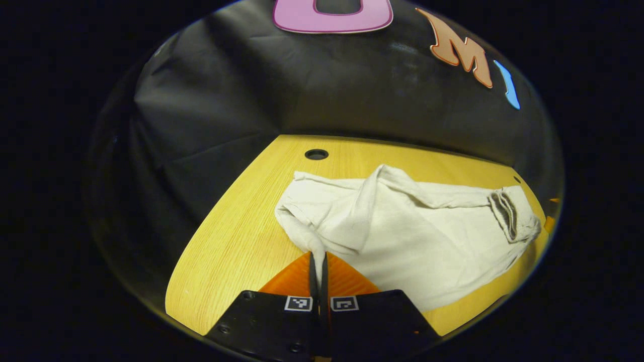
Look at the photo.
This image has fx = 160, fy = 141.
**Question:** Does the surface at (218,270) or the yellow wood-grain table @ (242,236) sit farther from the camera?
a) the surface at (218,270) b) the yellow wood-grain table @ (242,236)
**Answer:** b

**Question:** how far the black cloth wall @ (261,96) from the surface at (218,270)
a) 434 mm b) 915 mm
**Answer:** a

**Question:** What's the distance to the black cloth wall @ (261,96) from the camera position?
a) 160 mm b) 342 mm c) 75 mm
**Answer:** b

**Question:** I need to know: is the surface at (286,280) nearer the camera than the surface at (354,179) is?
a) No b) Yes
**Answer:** b

